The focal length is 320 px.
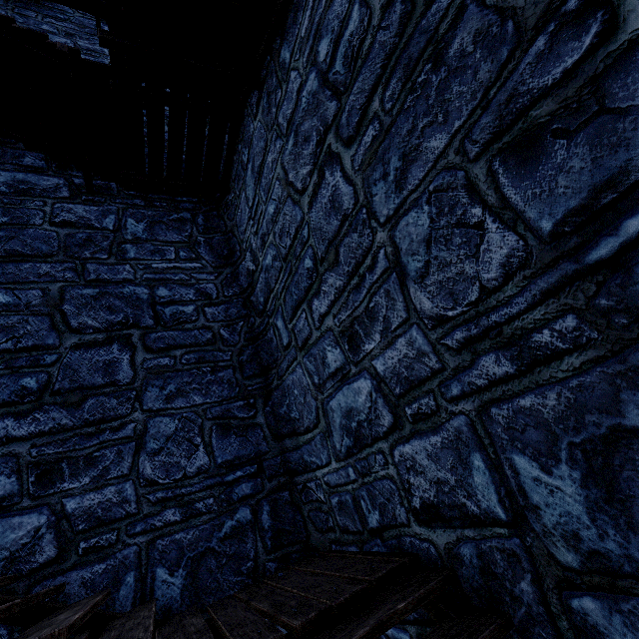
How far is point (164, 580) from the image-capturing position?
128 inches

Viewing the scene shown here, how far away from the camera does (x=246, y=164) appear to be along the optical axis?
5031 millimetres

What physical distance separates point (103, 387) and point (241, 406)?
1.71 meters

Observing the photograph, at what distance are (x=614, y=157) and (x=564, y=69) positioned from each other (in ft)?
1.49

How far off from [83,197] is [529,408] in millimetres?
6765

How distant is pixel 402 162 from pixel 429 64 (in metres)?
0.54

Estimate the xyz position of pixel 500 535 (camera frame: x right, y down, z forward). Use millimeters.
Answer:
(994, 1186, 1753)

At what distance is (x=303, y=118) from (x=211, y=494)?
4339 millimetres

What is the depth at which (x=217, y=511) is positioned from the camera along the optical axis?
3.72 meters

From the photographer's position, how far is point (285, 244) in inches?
156

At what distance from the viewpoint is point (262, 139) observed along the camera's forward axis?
4.36 m

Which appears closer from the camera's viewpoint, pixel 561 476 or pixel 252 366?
pixel 561 476

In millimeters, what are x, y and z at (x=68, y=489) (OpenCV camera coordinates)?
(-2623, 1778, 3338)

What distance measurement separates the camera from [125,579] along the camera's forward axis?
3141 millimetres

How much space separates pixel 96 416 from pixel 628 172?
4891mm

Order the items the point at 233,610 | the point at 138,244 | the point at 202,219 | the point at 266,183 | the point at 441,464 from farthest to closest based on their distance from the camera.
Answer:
the point at 202,219 → the point at 138,244 → the point at 266,183 → the point at 233,610 → the point at 441,464

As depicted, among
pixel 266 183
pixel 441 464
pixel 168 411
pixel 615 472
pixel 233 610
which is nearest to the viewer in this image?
pixel 615 472

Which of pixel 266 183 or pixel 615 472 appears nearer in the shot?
pixel 615 472

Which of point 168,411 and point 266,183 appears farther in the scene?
point 266,183

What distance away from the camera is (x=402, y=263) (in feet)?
7.34

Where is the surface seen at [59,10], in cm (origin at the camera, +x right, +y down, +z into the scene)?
(-665, -790, 816)

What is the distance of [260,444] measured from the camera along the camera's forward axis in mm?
4289

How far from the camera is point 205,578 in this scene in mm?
3367
